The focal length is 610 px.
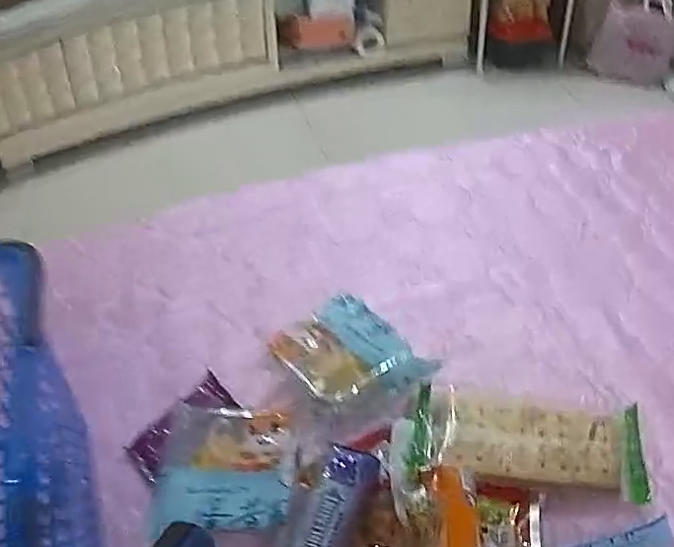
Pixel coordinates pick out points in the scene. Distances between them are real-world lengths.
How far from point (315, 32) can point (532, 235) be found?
1.263 m

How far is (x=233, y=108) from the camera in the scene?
1.584 metres

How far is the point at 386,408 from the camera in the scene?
1.055 ft

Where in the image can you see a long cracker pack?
(540, 447)

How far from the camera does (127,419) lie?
1.161ft

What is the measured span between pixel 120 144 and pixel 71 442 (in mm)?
1361

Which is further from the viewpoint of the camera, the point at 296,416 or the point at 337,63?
the point at 337,63

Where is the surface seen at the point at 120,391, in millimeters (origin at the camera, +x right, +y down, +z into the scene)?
(-142, 71, 371)

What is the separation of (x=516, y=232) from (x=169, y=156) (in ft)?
3.797

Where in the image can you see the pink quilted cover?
[658,278]

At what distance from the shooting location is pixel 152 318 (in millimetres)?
418

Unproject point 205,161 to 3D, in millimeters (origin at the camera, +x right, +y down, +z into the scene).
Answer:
(-316, -268, 1406)

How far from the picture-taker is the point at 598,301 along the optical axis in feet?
1.293

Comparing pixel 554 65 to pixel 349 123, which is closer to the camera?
pixel 349 123

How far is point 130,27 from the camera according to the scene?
4.434 ft

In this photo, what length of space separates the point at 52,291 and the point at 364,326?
10.58 inches

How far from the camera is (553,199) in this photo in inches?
19.10

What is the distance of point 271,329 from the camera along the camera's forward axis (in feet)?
1.311

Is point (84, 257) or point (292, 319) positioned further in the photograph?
point (84, 257)
